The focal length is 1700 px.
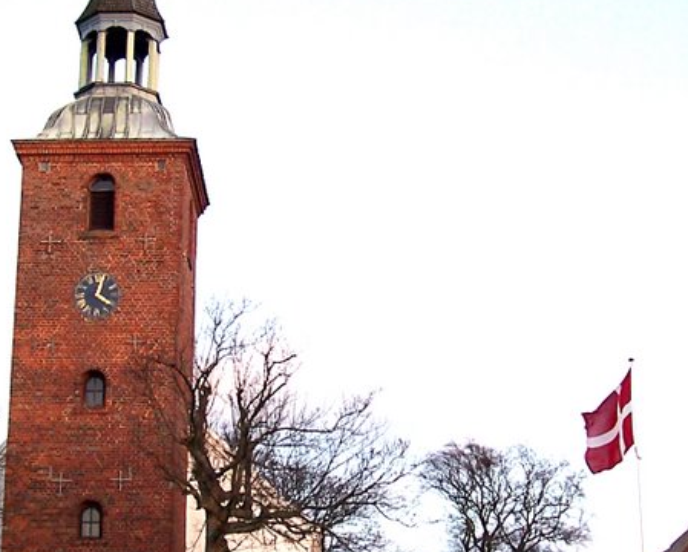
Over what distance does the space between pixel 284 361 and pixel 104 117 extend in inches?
347

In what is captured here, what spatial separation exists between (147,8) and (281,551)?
1439 centimetres

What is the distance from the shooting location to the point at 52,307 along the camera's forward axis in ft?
129

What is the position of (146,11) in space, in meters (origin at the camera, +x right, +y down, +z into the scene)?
(-4.96, -6.63, 42.84)

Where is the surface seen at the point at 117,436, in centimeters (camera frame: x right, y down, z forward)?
(-508, 358, 3797)

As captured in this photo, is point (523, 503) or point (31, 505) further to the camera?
point (523, 503)

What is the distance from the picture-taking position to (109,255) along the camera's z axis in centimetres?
3960

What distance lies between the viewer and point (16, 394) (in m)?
38.6

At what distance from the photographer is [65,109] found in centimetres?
4144

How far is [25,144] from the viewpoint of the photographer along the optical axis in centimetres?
4042

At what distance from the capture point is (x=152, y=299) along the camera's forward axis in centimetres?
3914

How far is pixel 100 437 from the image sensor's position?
1498 inches

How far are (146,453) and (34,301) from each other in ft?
15.2

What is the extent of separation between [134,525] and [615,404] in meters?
16.4

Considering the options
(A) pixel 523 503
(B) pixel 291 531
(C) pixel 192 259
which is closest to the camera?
(B) pixel 291 531

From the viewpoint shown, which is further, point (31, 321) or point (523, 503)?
point (523, 503)

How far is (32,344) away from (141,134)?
572 centimetres

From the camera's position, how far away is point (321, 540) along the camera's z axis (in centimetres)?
3809

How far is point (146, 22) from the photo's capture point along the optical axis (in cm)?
4283

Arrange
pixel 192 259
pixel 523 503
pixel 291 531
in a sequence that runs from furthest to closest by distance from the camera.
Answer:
pixel 523 503 > pixel 192 259 > pixel 291 531

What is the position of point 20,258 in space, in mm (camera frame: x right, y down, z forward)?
(-7544, -408, 39700)

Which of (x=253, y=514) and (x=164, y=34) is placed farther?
(x=164, y=34)

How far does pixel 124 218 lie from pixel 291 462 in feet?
26.4
